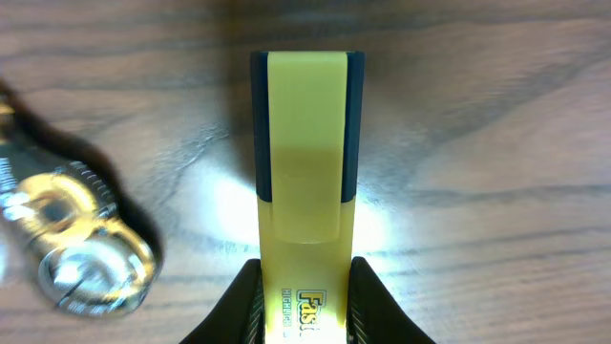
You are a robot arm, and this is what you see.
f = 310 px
Let me know the depth of the spot at (467, 305). Measure in centimeters.
Answer:
14.6 cm.
Compared with the spot at (494, 319), is the spot at (251, 40) closer to the camera? (Y/N)
Answer:
Y.
Check whether the distance from the camera to the spot at (465, 181) is below 29 cm. (Y/N)
Answer:
Y.
In this picture, how far from the camera is the spot at (70, 122)? Measure in centimeters.
Answer:
11.4 cm.
Tell me the distance from the viewpoint to the spot at (131, 249). Measure in centimeters.
Answer:
12.2 cm.
I'm wondering how far the spot at (251, 40) is from the spot at (494, 319). Measure in centimeters.
Answer:
16.7 cm.
the depth at the spot at (472, 125)? Measure in centimeters.
Answer:
11.5 cm.
